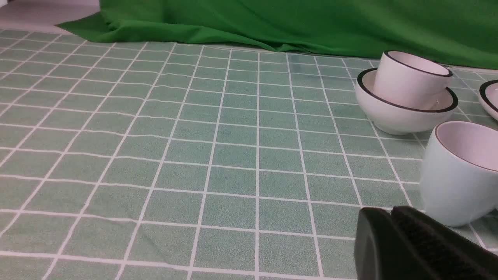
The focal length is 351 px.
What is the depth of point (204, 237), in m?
0.28
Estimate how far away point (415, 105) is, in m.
0.39
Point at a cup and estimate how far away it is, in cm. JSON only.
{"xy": [461, 175], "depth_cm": 26.7}
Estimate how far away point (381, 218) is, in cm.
10.5
